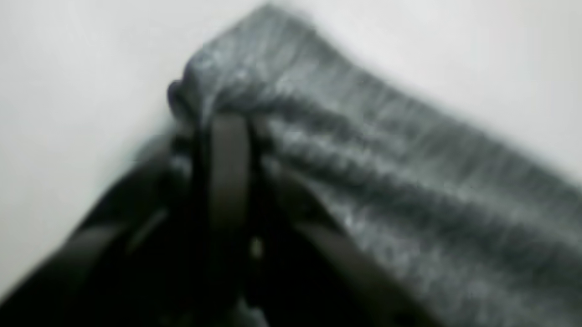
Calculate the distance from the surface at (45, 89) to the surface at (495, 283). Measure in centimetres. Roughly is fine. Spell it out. sixteen centimetres
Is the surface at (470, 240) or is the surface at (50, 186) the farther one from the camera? the surface at (470, 240)
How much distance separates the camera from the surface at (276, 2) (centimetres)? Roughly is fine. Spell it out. seventeen centimetres
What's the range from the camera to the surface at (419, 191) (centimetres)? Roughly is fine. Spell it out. fifteen centimetres
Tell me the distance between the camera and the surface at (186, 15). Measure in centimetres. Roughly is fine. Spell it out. sixteen centimetres
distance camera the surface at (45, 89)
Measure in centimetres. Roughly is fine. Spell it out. fourteen centimetres
